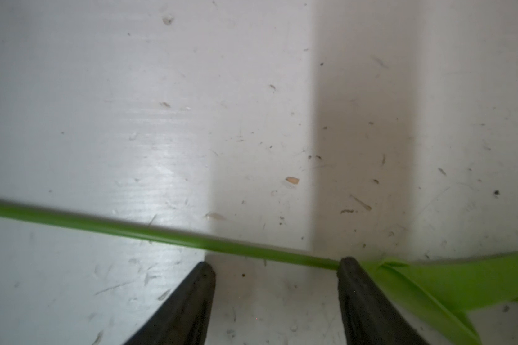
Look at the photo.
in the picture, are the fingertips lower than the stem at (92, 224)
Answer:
yes
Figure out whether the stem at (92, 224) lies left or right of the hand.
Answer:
left
